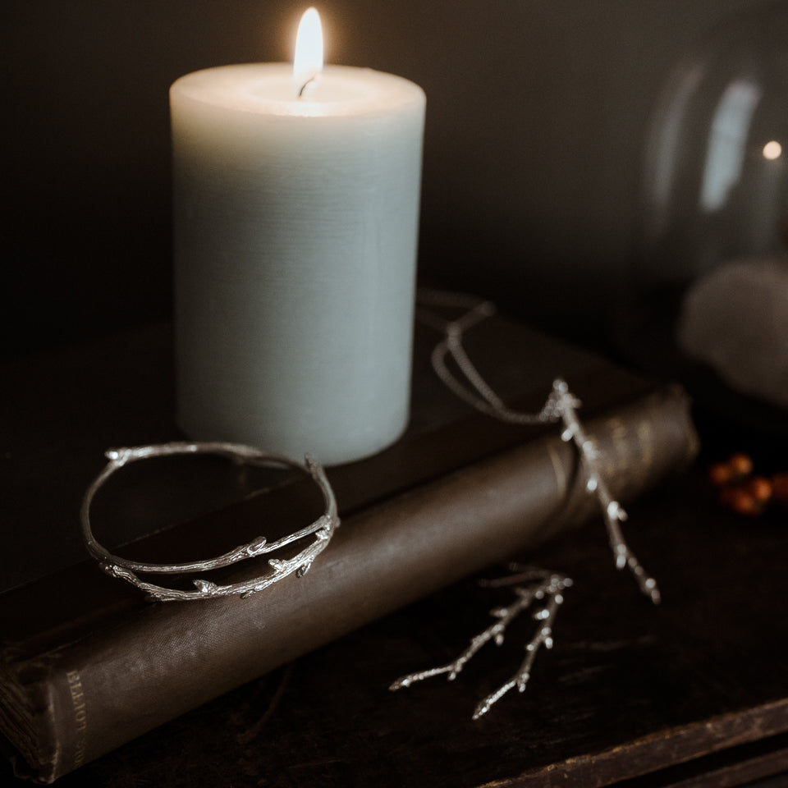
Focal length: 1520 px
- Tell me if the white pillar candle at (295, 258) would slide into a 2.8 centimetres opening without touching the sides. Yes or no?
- No.
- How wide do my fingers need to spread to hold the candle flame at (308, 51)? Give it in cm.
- 0.7 centimetres.
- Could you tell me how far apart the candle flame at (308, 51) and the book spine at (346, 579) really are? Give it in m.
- 0.138 metres.
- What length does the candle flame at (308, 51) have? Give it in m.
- 0.024 metres.
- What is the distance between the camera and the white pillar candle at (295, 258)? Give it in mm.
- 398 millimetres.
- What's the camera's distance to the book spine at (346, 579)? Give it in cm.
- 39.0 centimetres.
